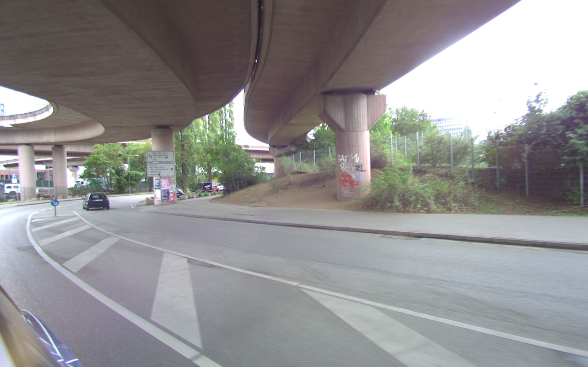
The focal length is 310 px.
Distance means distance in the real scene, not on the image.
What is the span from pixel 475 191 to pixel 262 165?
22473 millimetres

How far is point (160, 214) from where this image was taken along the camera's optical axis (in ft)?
63.5

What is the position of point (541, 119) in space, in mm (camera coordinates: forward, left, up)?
(12410, -10233, 2493)

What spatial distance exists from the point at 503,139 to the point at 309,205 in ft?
32.6

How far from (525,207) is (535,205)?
48cm

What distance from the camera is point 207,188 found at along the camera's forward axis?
54.0 metres

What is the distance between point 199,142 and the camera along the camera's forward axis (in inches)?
2324

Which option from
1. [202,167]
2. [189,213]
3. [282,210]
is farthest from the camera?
[202,167]

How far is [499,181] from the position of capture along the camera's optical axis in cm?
1363

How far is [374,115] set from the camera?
1760cm

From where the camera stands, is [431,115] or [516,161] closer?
[516,161]

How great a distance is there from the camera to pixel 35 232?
1164 centimetres

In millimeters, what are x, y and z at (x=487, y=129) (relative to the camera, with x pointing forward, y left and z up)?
(14138, -9146, 2366)

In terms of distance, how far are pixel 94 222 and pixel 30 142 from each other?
44170 mm

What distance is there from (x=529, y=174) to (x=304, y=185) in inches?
546

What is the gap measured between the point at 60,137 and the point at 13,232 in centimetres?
3959

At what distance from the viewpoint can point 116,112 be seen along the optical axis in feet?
68.3

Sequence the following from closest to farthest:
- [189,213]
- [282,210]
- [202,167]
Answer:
[282,210] → [189,213] → [202,167]

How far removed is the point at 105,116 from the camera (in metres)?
22.1

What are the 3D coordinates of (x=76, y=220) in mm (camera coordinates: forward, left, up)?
(16368, 11419, -1975)

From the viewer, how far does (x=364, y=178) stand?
683 inches

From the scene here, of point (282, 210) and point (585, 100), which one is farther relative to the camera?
point (282, 210)

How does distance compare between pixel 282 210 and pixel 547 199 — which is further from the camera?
pixel 282 210
